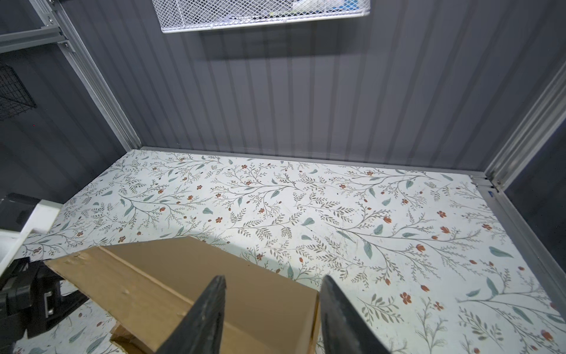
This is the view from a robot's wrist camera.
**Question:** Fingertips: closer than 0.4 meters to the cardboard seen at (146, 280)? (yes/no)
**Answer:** yes

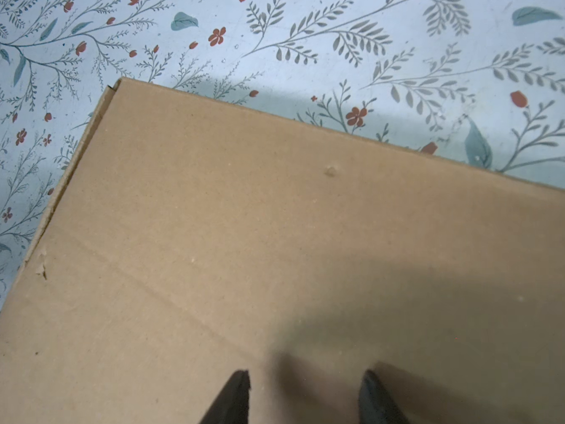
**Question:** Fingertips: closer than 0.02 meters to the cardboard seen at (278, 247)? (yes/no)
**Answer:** no

